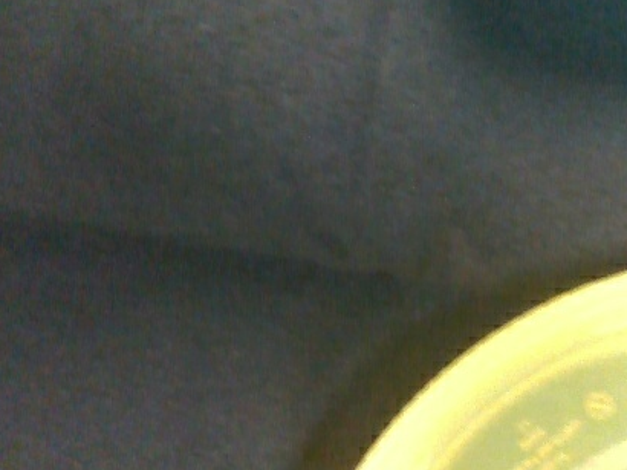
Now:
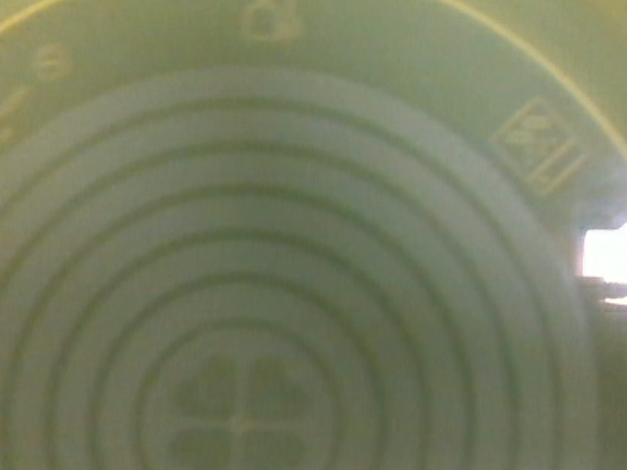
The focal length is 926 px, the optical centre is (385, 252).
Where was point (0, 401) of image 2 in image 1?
out of view
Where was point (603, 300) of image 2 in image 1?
out of view
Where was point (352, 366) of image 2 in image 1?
out of view
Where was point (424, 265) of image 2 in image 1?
out of view
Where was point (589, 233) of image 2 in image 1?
out of view
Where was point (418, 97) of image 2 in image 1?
out of view
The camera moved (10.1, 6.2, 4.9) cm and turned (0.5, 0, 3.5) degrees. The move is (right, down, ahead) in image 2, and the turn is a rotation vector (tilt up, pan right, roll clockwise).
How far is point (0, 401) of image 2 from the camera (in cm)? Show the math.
Same point in image 1: out of view, so can't triangulate
Depth by eye: about 14.9 cm
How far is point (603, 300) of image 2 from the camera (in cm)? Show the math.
Same point in image 1: out of view, so can't triangulate
Depth by eye: about 14.8 cm
